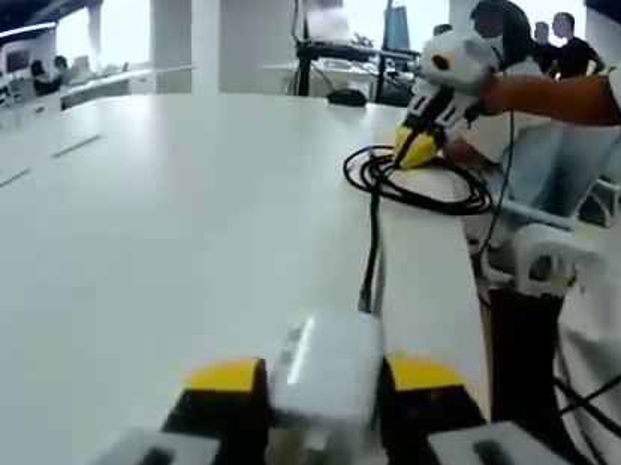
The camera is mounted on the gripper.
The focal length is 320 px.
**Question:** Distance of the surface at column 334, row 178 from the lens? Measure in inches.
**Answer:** It's 12.4 in away.

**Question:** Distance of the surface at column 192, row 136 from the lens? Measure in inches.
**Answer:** It's 17.1 in away.

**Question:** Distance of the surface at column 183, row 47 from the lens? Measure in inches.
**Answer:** It's 142.0 in away.

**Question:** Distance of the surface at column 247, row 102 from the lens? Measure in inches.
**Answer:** It's 27.0 in away.

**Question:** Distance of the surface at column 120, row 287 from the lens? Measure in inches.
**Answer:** It's 6.6 in away.

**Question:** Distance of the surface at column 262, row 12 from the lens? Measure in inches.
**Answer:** It's 159.1 in away.

